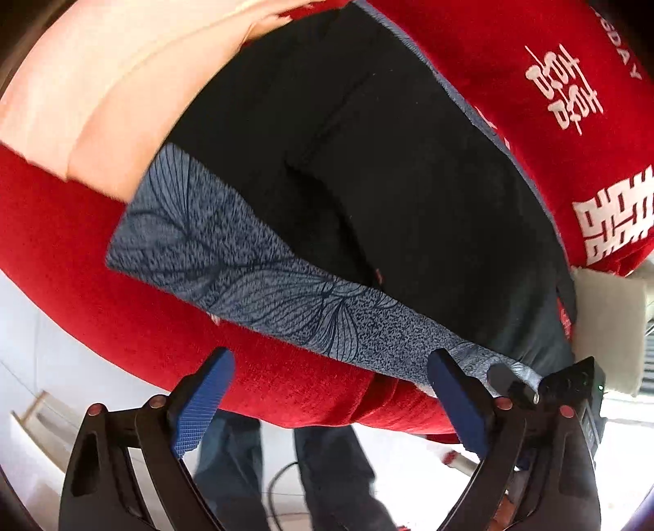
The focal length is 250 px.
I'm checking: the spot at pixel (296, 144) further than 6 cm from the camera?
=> yes
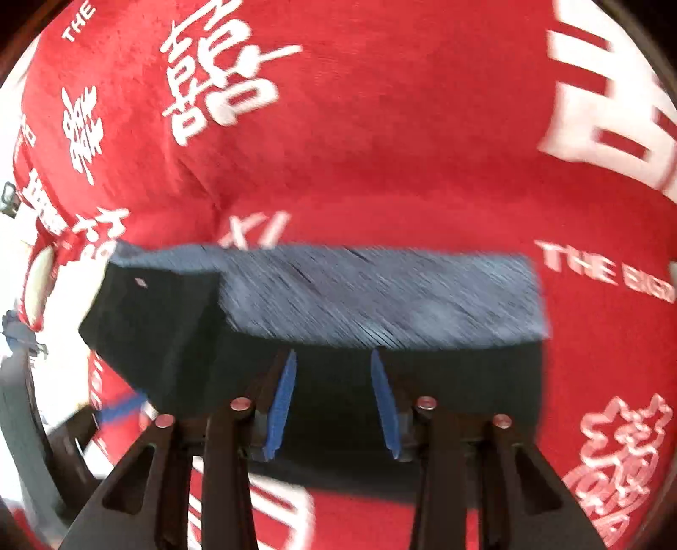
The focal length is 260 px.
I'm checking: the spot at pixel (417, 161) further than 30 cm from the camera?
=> no
